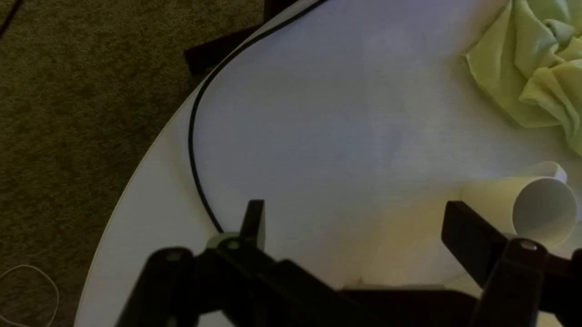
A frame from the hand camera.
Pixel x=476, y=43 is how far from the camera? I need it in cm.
45.4 centimetres
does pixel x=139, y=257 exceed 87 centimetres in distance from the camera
no
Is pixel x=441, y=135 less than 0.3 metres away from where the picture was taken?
no
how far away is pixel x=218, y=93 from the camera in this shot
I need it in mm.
428 millimetres
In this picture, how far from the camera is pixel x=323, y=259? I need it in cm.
45.1 centimetres
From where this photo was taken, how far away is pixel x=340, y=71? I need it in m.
0.441 metres
